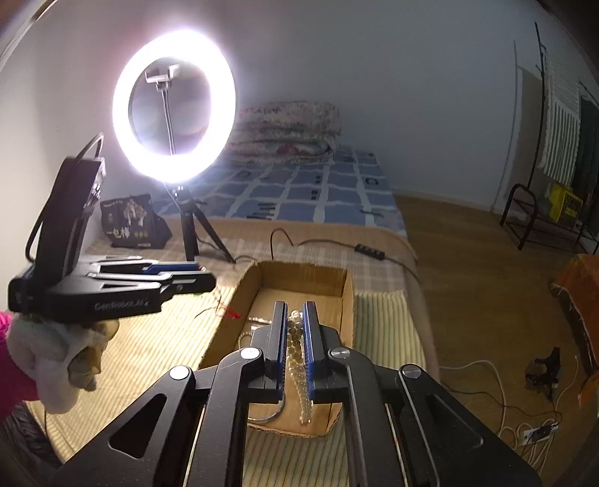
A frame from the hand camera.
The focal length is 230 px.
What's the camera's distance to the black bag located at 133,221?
About 51.8cm.
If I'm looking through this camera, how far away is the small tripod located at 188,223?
Roughly 40.4cm.
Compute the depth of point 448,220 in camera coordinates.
128.6cm from the camera.
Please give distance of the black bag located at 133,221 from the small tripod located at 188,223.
~26.7cm
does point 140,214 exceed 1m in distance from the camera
nope
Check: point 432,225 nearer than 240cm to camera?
yep
